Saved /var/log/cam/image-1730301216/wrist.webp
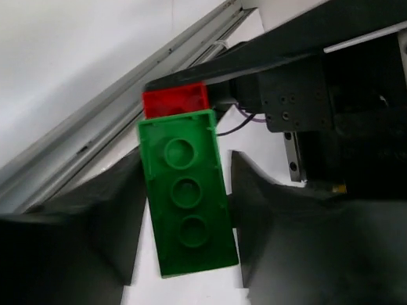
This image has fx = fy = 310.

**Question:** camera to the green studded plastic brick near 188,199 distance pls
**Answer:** The green studded plastic brick near 188,199 sits about 0.124 m away.

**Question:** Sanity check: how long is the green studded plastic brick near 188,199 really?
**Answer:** It's 0.064 m long.

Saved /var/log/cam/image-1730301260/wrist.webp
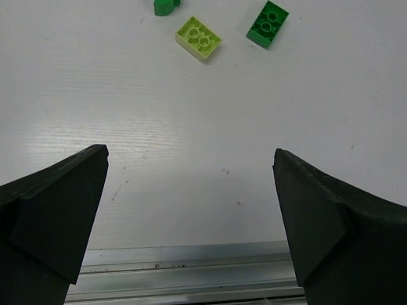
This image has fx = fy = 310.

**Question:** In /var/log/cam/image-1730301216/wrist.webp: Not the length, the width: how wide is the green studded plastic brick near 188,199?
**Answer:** 0.030 m

